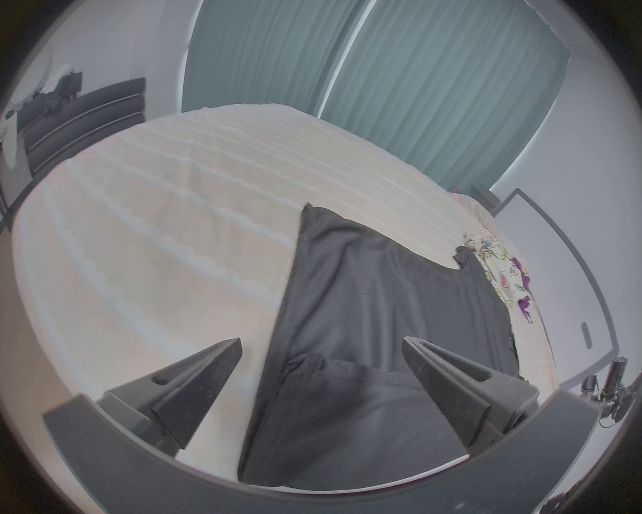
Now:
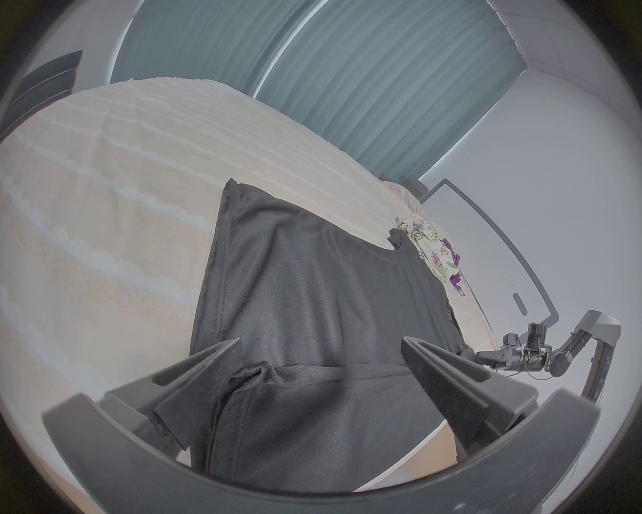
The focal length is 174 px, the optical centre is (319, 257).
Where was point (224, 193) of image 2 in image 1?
[303, 215]
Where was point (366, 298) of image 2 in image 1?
[422, 316]
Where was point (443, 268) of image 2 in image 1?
[511, 291]
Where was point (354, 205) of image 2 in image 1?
[419, 222]
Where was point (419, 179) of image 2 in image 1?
[490, 189]
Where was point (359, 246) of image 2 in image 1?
[421, 265]
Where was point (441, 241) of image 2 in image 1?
[511, 260]
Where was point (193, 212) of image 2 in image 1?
[277, 231]
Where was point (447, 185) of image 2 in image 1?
[519, 196]
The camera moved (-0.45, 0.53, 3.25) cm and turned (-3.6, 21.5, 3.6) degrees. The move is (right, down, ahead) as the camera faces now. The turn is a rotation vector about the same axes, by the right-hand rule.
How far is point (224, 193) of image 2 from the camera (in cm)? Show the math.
Same point in image 1: (303, 215)
Lens distortion: too large to triangulate
Depth ≈ 19.3 cm
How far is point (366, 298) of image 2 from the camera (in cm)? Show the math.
Same point in image 1: (422, 316)
Lens distortion: too large to triangulate
Depth ≈ 22.7 cm
